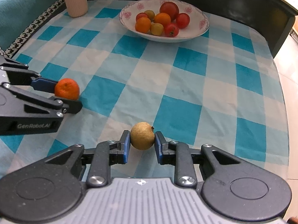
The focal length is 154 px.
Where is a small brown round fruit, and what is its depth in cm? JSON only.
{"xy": [142, 135], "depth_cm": 13.1}
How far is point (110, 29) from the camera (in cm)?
30.0
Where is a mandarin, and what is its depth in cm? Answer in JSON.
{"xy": [66, 88], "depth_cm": 17.8}
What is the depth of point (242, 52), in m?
0.26
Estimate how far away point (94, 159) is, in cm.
7.4
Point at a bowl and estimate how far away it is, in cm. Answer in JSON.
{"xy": [204, 23], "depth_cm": 26.2}
